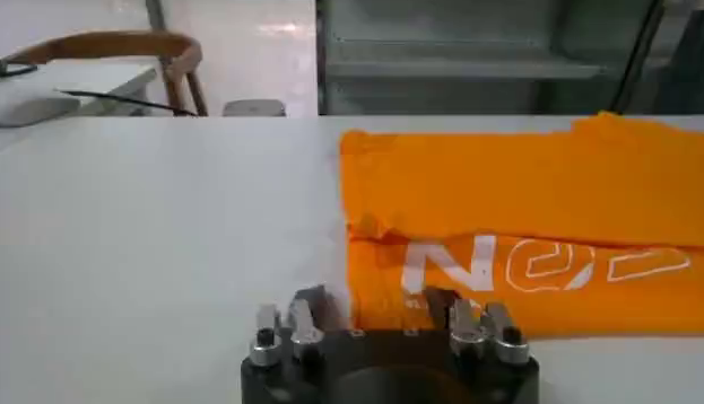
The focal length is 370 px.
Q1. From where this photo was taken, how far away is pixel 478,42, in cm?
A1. about 150 centimeters

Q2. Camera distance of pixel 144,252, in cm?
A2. about 27 centimeters

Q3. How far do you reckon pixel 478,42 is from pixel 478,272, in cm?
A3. about 149 centimeters

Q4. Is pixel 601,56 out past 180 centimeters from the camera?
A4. no

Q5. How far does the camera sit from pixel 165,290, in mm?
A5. about 236 millimeters

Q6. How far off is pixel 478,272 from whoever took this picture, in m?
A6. about 0.25 meters

